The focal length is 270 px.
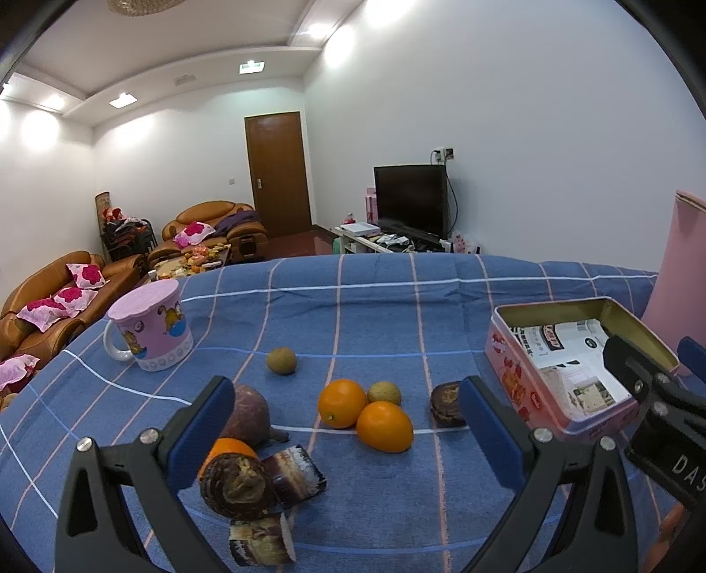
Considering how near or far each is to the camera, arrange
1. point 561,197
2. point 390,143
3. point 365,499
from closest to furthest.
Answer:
point 365,499 → point 561,197 → point 390,143

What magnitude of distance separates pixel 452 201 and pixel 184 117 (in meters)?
4.069

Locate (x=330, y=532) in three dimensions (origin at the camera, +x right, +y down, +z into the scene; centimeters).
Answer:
(-0.9, 13.4, 11.4)

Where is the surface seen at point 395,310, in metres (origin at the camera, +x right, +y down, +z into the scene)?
(0.056, 0.010, 0.301)

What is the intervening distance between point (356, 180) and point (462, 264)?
8.785ft

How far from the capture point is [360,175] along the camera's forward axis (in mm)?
2565

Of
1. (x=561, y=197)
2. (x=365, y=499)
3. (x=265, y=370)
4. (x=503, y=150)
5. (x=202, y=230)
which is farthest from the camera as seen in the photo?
(x=202, y=230)

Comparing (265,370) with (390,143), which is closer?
(265,370)

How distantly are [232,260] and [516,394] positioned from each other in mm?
3252

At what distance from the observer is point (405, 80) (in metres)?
1.470

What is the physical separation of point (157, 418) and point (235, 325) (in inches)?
6.37

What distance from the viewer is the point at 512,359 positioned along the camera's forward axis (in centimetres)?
18.7

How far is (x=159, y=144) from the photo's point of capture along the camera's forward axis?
9.417 ft

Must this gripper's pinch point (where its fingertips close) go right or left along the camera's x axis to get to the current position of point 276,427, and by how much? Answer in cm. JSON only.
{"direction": "left", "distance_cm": 5.5}

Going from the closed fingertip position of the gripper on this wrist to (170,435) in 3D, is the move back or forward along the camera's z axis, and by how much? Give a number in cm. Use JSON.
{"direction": "back", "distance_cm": 6.9}

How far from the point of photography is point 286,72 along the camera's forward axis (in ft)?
10.013

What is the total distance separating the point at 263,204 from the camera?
3962 mm

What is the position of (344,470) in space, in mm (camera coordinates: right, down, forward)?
(-1, 113, 157)

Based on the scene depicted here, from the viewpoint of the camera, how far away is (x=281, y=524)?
0.100 m

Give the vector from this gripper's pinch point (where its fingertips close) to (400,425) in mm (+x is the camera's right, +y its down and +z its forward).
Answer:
(36, 46, 30)

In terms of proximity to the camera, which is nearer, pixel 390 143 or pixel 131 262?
pixel 390 143

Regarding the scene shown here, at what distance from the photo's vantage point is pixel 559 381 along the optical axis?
18.9 centimetres

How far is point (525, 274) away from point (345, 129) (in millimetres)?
2963

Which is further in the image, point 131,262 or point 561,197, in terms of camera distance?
point 131,262

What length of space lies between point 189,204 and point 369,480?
4.379m

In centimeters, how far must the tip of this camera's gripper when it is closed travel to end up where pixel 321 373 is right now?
12.6

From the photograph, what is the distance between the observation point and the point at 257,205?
3.935m
